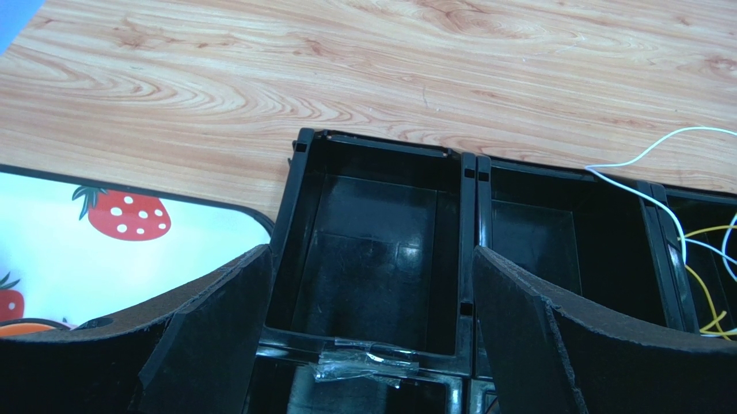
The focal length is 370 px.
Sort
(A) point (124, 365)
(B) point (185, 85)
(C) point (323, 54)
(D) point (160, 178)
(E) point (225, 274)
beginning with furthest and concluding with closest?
(C) point (323, 54), (B) point (185, 85), (D) point (160, 178), (E) point (225, 274), (A) point (124, 365)

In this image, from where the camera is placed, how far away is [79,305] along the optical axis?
0.883 feet

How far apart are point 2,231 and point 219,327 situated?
1.018ft

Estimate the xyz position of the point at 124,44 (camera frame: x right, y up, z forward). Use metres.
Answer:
(-0.253, 0.169, 0.375)

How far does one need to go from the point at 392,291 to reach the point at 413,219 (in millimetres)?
64

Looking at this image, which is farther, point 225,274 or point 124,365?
point 225,274

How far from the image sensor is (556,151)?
0.357m

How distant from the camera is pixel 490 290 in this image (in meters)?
0.126

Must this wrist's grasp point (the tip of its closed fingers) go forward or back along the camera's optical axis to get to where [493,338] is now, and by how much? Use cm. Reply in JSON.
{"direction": "back", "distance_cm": 2.7}

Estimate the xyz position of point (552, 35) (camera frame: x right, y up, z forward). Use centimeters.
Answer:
(20.3, 19.9, 42.1)

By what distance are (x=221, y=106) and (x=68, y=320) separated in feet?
0.695

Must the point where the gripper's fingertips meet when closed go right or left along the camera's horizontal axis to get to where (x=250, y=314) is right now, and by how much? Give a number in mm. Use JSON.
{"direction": "left", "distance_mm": 39}

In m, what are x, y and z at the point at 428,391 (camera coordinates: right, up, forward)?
(0.033, -0.109, 0.224)

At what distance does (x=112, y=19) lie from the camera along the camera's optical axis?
0.388 m

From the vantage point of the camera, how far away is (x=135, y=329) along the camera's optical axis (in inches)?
2.68

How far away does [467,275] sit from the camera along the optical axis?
21.4 cm

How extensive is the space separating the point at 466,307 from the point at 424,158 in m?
0.131

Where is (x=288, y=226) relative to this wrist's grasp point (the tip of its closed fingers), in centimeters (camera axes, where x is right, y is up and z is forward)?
(-4.9, 1.0, 7.2)

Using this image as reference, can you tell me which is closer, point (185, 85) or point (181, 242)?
point (181, 242)

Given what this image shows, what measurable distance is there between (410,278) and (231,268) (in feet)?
0.646

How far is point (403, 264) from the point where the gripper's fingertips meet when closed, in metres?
0.153

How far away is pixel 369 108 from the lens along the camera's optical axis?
0.362 meters

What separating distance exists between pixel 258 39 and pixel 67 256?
26.5 cm

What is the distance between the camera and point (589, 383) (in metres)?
0.068

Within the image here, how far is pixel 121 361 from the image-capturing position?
6.0 centimetres

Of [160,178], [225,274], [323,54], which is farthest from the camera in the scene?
[323,54]

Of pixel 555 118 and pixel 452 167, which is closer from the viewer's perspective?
pixel 452 167
